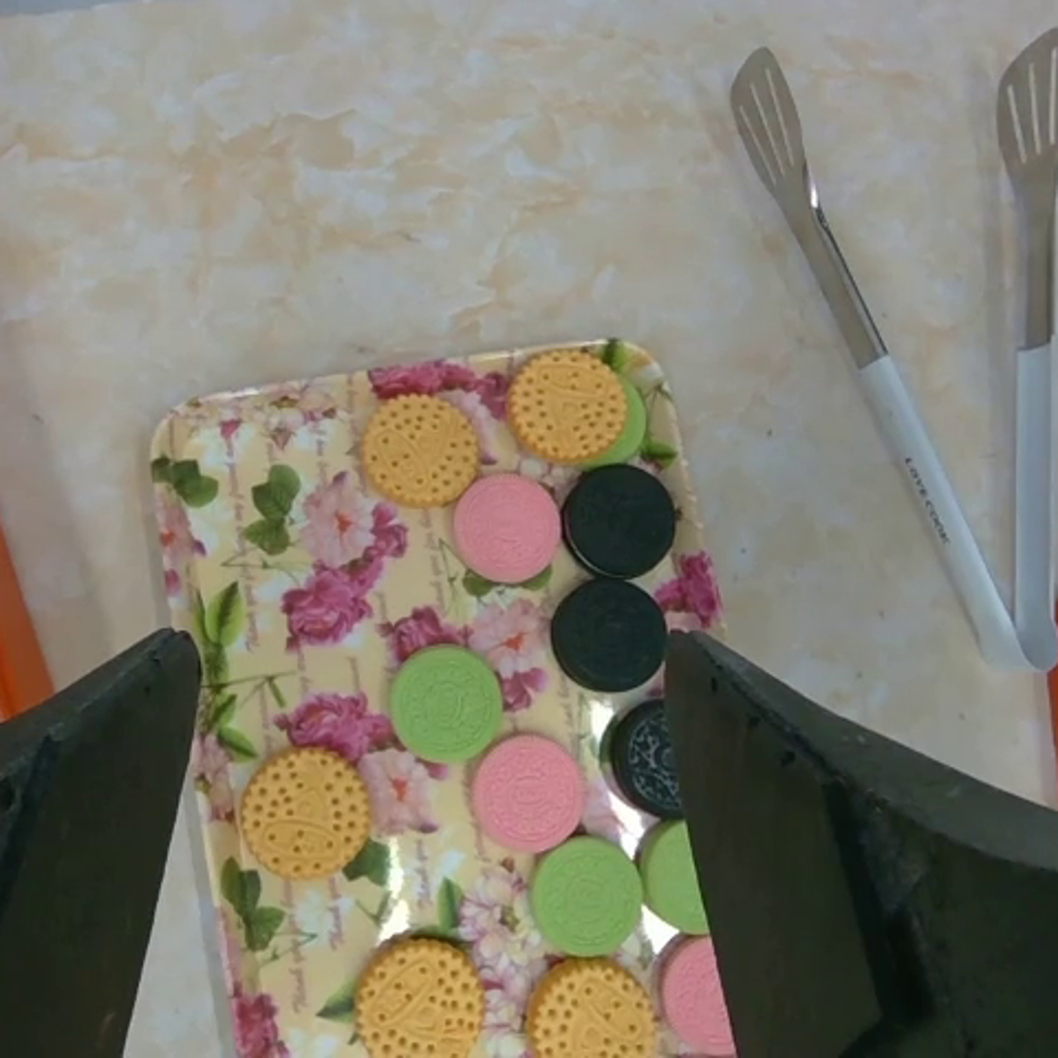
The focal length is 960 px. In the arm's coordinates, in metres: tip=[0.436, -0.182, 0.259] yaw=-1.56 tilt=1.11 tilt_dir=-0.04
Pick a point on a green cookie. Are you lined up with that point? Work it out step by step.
Green cookie: at (668, 869)
Where the gripper would land, going straight down: (367, 715)
Offset right in the picture ≈ 0.118 m
Offset up in the picture ≈ -0.058 m
Picture right, in the arm's axes = (cos(yaw), sin(yaw)) = (cos(-1.56), sin(-1.56)) = (0.011, -1.000)
Picture up, in the arm's axes = (-sin(yaw), cos(yaw)) = (1.000, 0.011)
Move = offset right × picture right + offset up × picture up = 0.118 × (0.011, -1.000) + (-0.058) × (1.000, 0.011) = (-0.057, -0.119) m
Goal = tip + move = (0.436, -0.182) + (-0.057, -0.119) = (0.379, -0.301) m
Length of the move = √((-0.057)² + (-0.119)²) = 0.132 m
Lined up (within 0.02 m)? 0.132 ≥ 0.02, so no
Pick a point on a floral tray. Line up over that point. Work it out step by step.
Floral tray: at (318, 578)
Where the gripper would land, going straight down: (367, 715)
Offset right in the picture ≈ -0.020 m
Offset up in the picture ≈ 0.054 m
Picture right, in the arm's axes = (cos(yaw), sin(yaw)) = (cos(-1.56), sin(-1.56)) = (0.011, -1.000)
Picture up, in the arm's axes = (-sin(yaw), cos(yaw)) = (1.000, 0.011)
Move = offset right × picture right + offset up × picture up = -0.020 × (0.011, -1.000) + 0.054 × (1.000, 0.011) = (0.054, 0.021) m
Goal = tip + move = (0.436, -0.182) + (0.054, 0.021) = (0.490, -0.161) m
Length of the move = √(0.054² + 0.021²) = 0.058 m
Lined up before moving (within 0.02 m)? 0.058 ≥ 0.02, so no
